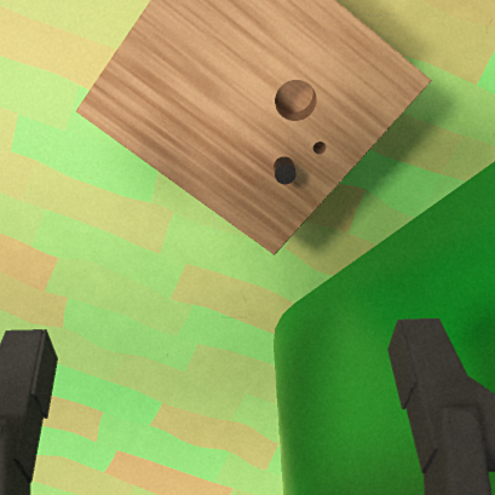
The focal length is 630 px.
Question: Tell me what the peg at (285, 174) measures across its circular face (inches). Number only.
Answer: 0.3

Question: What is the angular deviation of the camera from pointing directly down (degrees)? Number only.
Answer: 25

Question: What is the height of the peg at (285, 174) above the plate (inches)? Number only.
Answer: 0.4

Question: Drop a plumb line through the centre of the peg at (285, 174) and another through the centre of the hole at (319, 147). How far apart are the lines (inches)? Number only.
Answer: 0.6

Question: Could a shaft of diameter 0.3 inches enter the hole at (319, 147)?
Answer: No.

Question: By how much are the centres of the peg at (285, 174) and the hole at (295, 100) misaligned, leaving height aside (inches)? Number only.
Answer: 0.9

